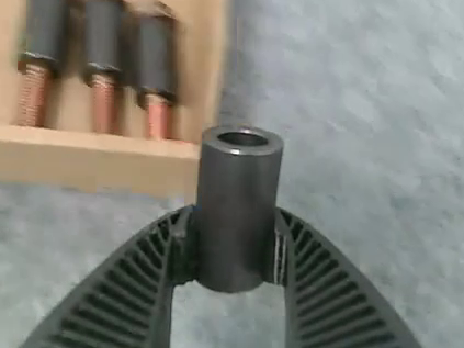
Input: How much is the width of the dark sleeve? A rough figure will do. Tell me briefly.
Output: roughly 2 cm
Input: Need to know the nearer one: the cardboard box or the dark sleeve. Tell me briefly.
Output: That's the dark sleeve.
Input: How far is the dark sleeve at (235,200) to the cardboard box at (69,157)? A rough figure will do. Tell me briefly.
Output: About 8 cm.
Input: How long do you think the dark sleeve is? A rough figure will do. Tell me briefly.
Output: close to 4 cm
